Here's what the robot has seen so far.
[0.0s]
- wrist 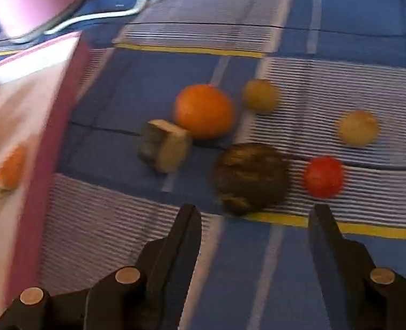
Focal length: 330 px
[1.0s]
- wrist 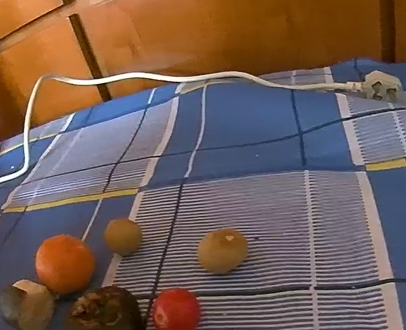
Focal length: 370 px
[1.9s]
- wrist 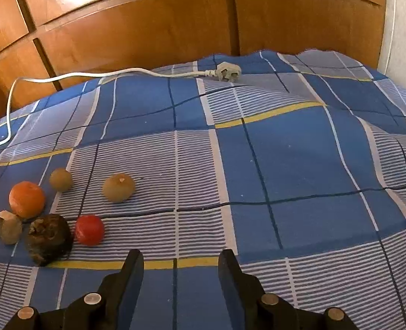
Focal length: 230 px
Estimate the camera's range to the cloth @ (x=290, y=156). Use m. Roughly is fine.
0.22 m

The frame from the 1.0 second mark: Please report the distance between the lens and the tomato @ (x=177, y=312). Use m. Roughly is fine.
0.17 m

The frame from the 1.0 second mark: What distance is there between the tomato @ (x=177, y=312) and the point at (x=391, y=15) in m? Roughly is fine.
0.42 m

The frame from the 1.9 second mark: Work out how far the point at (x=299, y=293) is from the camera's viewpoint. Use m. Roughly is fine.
0.13 m

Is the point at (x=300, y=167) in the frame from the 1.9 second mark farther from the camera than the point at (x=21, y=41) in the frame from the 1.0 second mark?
nope

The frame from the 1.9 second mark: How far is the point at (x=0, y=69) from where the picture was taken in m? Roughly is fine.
0.35 m

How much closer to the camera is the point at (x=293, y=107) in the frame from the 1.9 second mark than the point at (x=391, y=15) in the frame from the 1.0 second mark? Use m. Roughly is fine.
0.16 m

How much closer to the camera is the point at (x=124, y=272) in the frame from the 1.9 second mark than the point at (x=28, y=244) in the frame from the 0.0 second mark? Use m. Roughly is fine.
0.11 m

